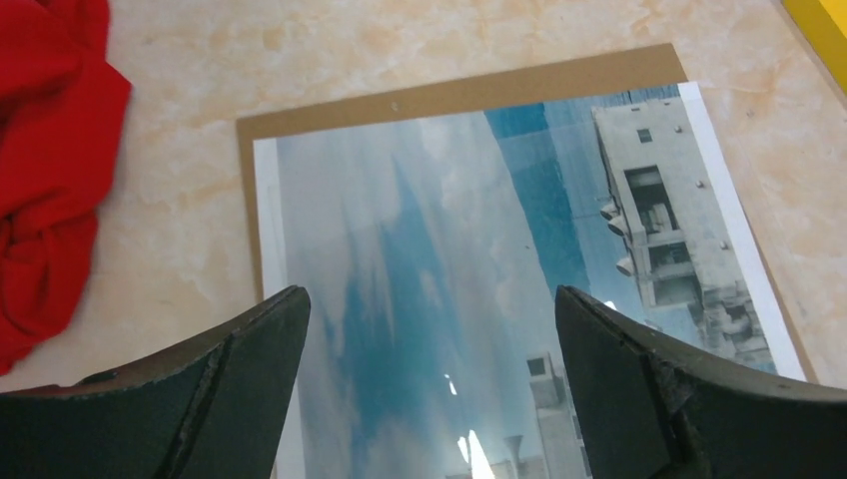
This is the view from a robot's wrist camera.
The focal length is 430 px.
(1) How far does the red cloth toy sit to either side of the jaws? A rough figure will do. Use a full sentence.
Solution: Lining my fingers up with the red cloth toy takes a sideways move of 216mm to the left.
(2) How far does the yellow bar located at (821, 30) sit to either side of the jaws? A rough figure will do. Use a full sentence.
Solution: Lining my fingers up with the yellow bar located at (821, 30) takes a sideways move of 277mm to the right.
(3) distance from camera to the yellow bar located at (821, 30)? A rough figure will do. Use a full sentence.
Solution: The distance from the camera to the yellow bar located at (821, 30) is 304mm.
(4) How far in front of the tool tip does the red cloth toy sit along the gripper's pointing direction, ignoring sideways offset? A rough figure will do. Use a full sentence.
Solution: Counting only the direction the gripper points, the red cloth toy is ahead of the jaw tips by 147mm.
